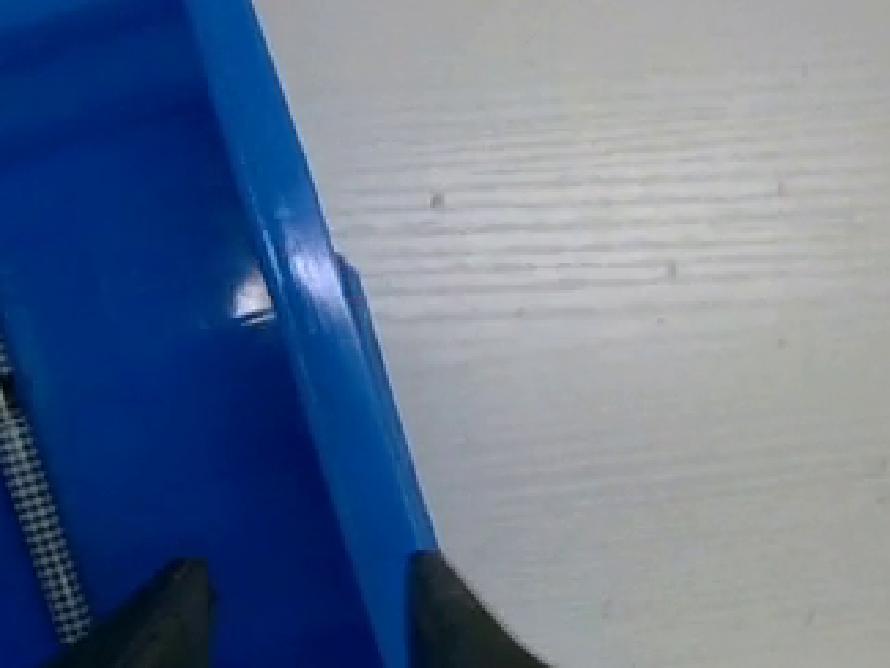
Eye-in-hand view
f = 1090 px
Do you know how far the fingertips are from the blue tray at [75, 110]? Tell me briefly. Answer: 5.3 inches, roughly.
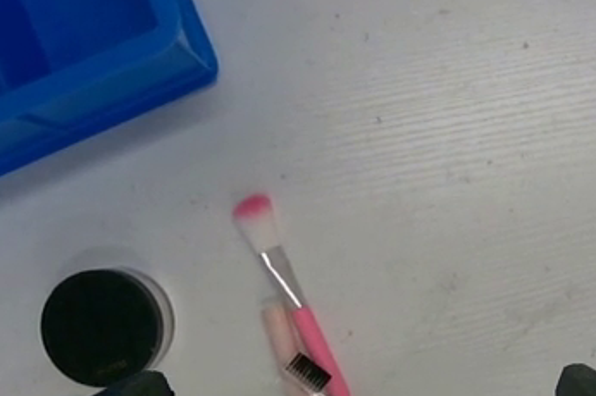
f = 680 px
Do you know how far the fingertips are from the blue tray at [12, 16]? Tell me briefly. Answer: 12.2 inches, roughly.
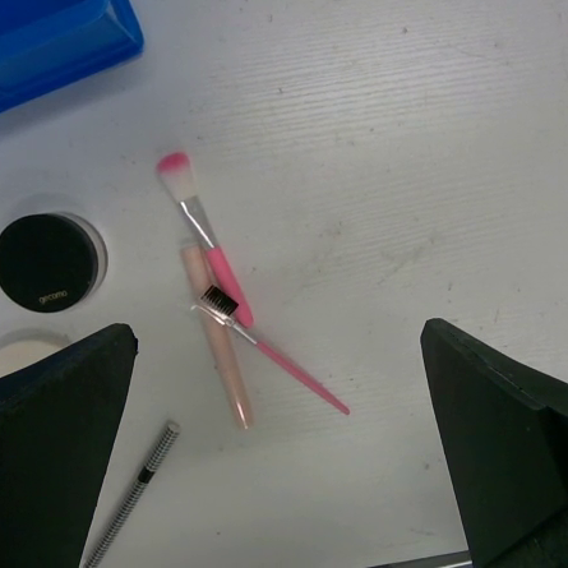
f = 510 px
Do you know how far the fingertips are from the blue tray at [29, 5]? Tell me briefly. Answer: 11.1 inches, roughly.
